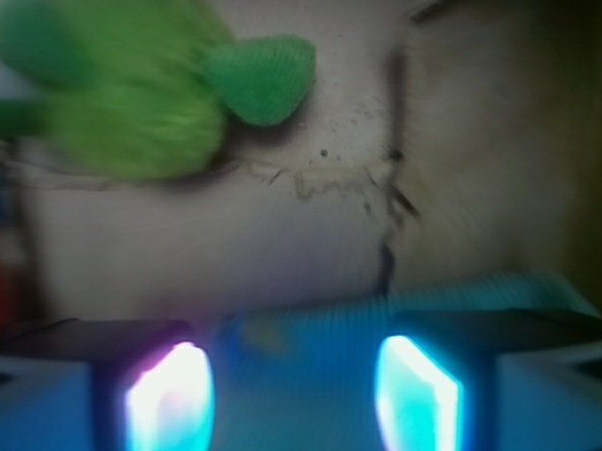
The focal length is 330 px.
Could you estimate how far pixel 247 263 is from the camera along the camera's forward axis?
9.9 cm

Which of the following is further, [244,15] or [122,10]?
[244,15]

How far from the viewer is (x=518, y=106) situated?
0.319 feet

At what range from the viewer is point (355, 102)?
0.097 metres

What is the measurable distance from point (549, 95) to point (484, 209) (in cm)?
4.0

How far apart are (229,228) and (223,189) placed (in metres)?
0.012

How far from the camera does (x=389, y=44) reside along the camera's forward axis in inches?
3.70

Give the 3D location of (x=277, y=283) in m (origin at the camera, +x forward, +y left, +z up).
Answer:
(0.099, 0.007, -0.017)

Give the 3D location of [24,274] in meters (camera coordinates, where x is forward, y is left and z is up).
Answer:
(0.091, 0.085, -0.015)

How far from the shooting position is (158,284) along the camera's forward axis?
97 mm

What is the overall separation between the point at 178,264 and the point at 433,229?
78 millimetres

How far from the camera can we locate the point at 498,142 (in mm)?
99

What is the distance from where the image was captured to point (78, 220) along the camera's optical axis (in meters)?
0.094

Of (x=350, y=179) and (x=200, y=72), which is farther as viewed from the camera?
(x=350, y=179)

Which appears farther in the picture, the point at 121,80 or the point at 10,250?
the point at 10,250

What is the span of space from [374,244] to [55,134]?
87mm

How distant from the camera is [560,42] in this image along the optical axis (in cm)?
9.2

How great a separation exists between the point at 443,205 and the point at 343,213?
0.099 ft

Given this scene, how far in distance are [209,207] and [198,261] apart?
0.017 m

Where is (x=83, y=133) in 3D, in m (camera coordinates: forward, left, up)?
(0.062, 0.044, 0.019)

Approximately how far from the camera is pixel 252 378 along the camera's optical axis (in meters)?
0.097
